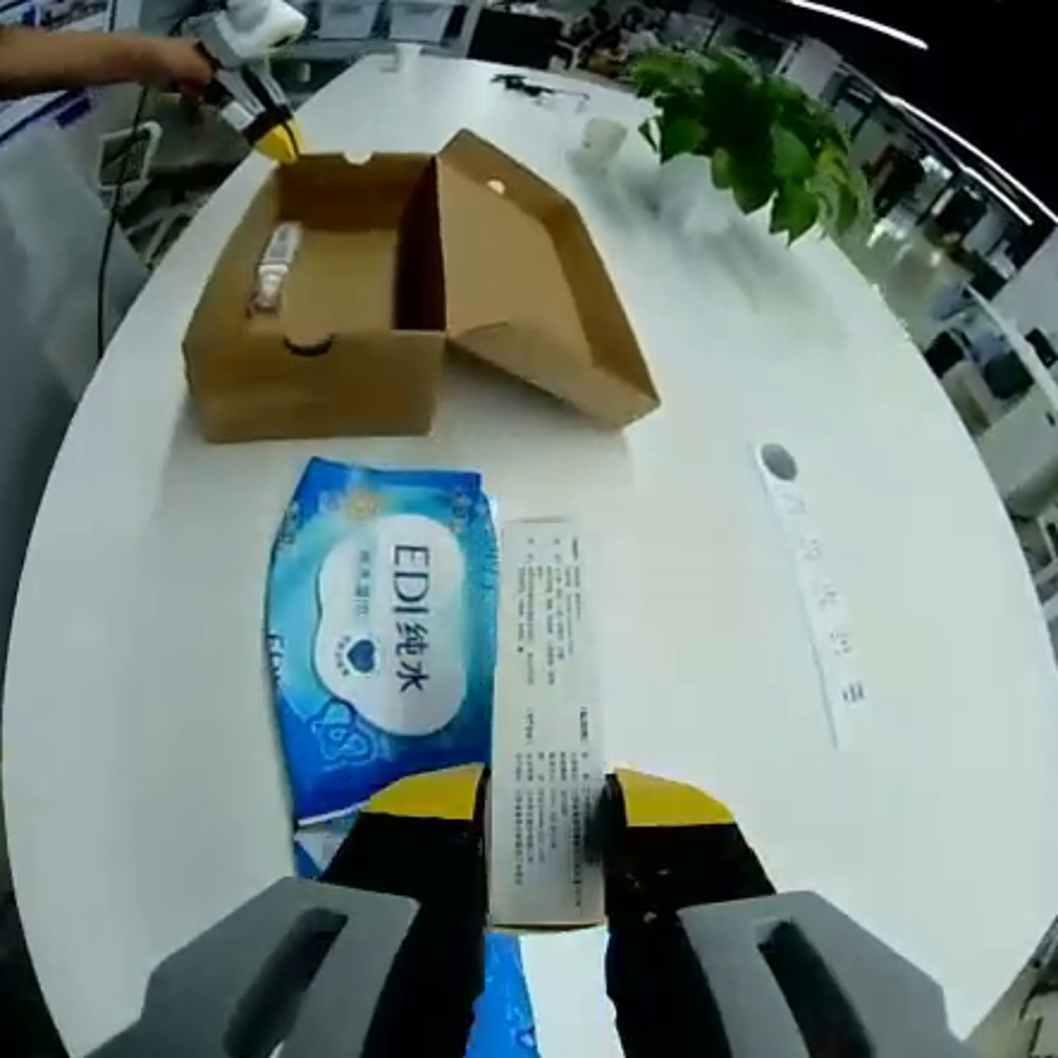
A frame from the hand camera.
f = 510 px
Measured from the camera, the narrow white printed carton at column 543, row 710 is 0.116 m away.
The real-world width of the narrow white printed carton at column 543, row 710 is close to 0.026 m.
